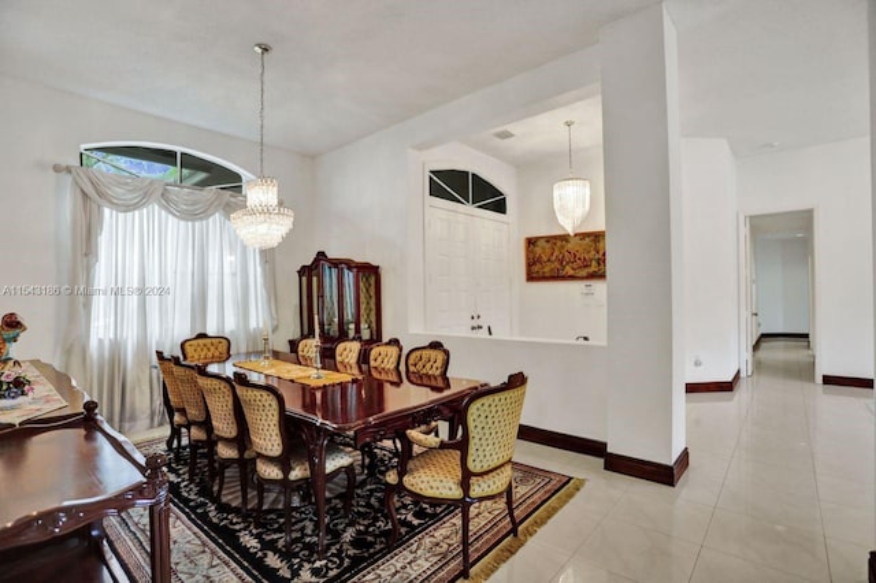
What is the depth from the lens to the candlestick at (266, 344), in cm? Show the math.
Edge pixels: (264, 328), (267, 364)
Actual size parallel to the image plane ≈ 31.8 cm
Size in pixels = √((267 - 264)² + (364 - 328)²) = 36 px
Focal length ≈ 430 px
Depth = focal length · actual size / size in pixels = 430 · 31.8 / 36 = 379.8 cm
